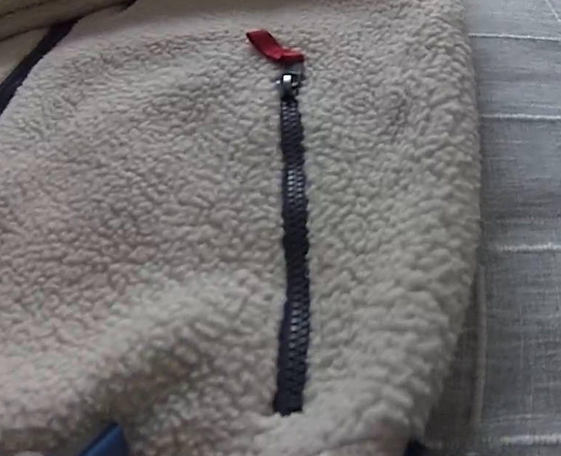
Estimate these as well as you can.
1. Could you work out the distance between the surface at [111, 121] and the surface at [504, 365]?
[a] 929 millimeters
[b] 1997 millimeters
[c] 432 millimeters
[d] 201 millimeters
d
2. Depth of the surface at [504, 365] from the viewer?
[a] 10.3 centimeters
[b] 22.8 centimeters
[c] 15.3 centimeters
c
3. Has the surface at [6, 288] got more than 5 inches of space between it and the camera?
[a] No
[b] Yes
b
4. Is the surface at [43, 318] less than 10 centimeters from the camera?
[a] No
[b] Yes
a
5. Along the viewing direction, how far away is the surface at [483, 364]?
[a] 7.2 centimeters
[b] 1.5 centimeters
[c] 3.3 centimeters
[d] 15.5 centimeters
d
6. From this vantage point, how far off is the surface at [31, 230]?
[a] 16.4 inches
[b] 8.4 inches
b
